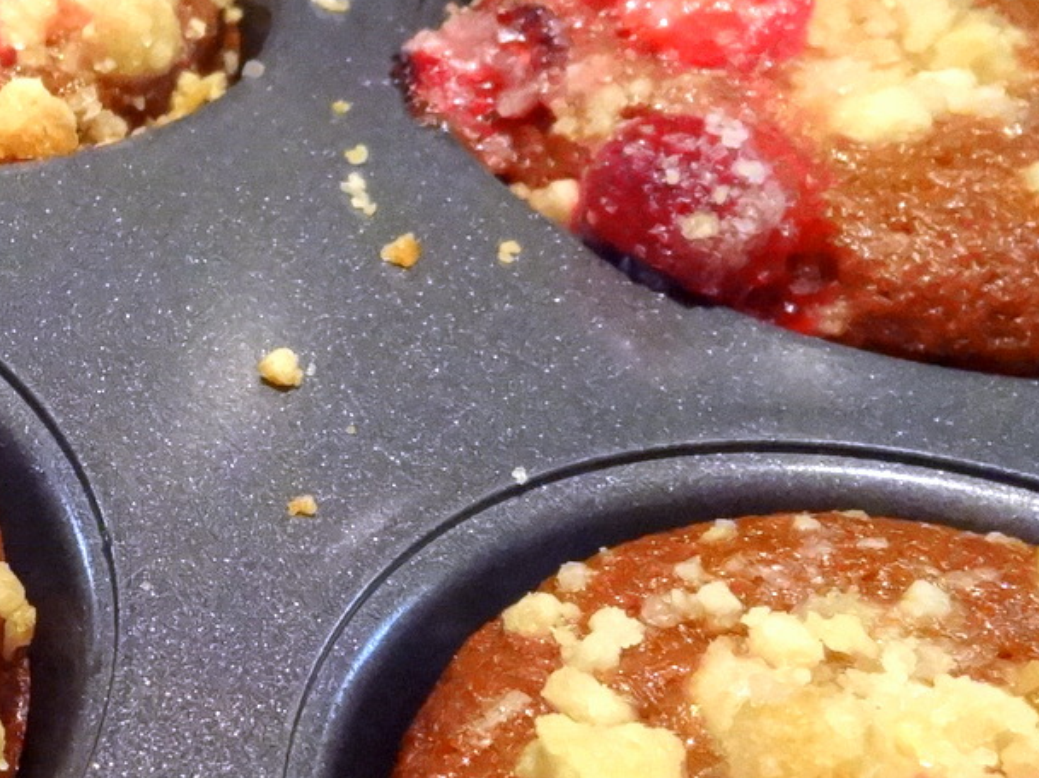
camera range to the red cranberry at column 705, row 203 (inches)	8.0
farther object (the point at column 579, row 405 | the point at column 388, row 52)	point at column 388, row 52
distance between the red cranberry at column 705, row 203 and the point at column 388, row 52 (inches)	1.4
